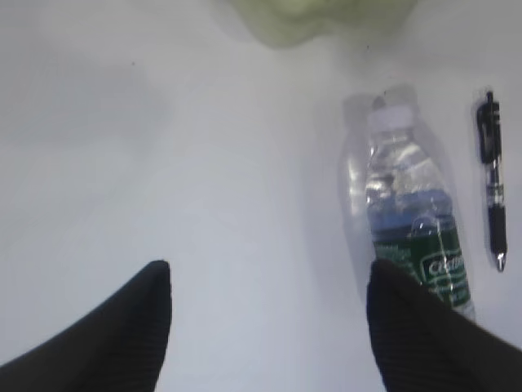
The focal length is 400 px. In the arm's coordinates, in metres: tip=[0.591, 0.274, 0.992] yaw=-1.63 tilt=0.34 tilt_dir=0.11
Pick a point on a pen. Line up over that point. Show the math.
Pen: at (488, 113)
Going straight down, the gripper lands at: (280, 211)
Offset right in the image ≈ 0.163 m
Offset up in the image ≈ 0.080 m
Image right, in the arm's axes = (cos(yaw), sin(yaw)) = (cos(-1.63), sin(-1.63)) = (-0.059, -0.998)
Image up, in the arm's axes = (-sin(yaw), cos(yaw)) = (0.998, -0.059)
Move = offset right × image right + offset up × image up = 0.163 × (-0.059, -0.998) + 0.080 × (0.998, -0.059) = (0.070, -0.167) m
Goal = tip + move = (0.591, 0.274) + (0.070, -0.167) = (0.661, 0.107) m
Distance to move = √(0.070² + (-0.167)²) = 0.181 m
Lined up already (within 0.02 m)? 0.181 ≥ 0.02, so no
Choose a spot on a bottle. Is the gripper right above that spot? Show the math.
Bottle: at (409, 200)
Going straight down, the gripper lands at: (280, 211)
Offset right in the image ≈ 0.090 m
Offset up in the image ≈ 0.014 m
Image right, in the arm's axes = (cos(yaw), sin(yaw)) = (cos(-1.63), sin(-1.63)) = (-0.059, -0.998)
Image up, in the arm's axes = (-sin(yaw), cos(yaw)) = (0.998, -0.059)
Move = offset right × image right + offset up × image up = 0.090 × (-0.059, -0.998) + 0.014 × (0.998, -0.059) = (0.009, -0.091) m
Goal = tip + move = (0.591, 0.274) + (0.009, -0.091) = (0.600, 0.183) m
Distance to move = √(0.009² + (-0.091)²) = 0.091 m
Lined up (within 0.02 m)? 0.091 ≥ 0.02, so no
